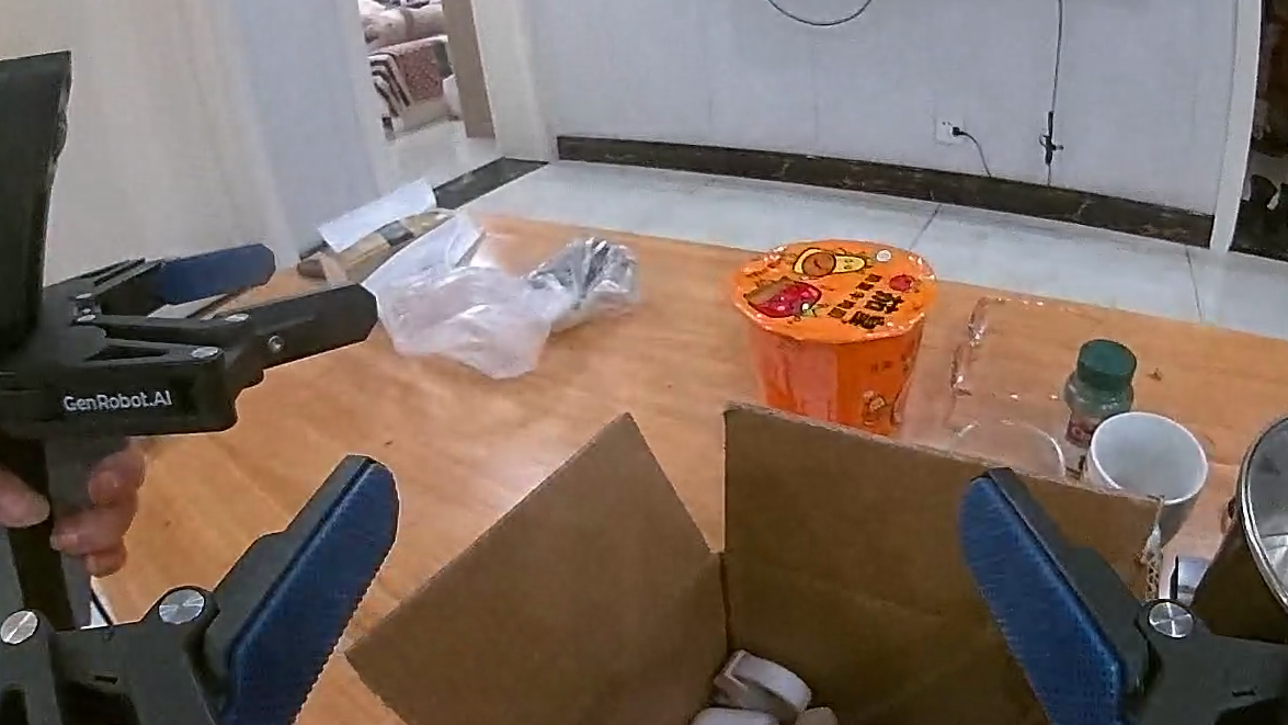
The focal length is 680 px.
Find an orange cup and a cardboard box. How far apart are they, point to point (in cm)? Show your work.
Orange cup: pixel (833, 313), depth ≈ 42.0 cm
Cardboard box: pixel (559, 659), depth ≈ 19.2 cm
Offset across the image ≈ 17.2 cm
Depth offset = 42.0 - 19.2 = 22.8 cm
Total distance = sqrt(offset across the image^2 + depth offset^2) = sqrt(17.2^2 + 22.8^2) = 28.6 cm
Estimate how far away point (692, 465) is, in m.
0.46
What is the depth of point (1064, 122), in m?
1.65
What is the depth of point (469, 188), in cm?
265.7
